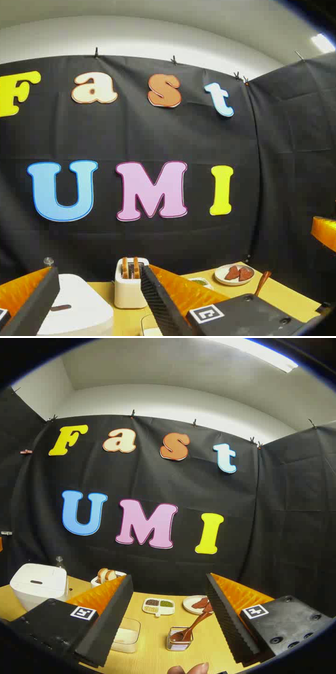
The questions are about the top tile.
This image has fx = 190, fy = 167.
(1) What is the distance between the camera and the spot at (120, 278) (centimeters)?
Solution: 52.7
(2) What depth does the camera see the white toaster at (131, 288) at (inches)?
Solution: 20.0
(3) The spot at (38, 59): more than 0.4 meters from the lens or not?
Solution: Yes.
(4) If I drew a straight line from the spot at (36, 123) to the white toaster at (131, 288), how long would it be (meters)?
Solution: 0.926
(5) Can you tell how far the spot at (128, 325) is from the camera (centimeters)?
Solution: 40.6
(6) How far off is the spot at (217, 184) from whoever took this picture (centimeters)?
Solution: 102.7
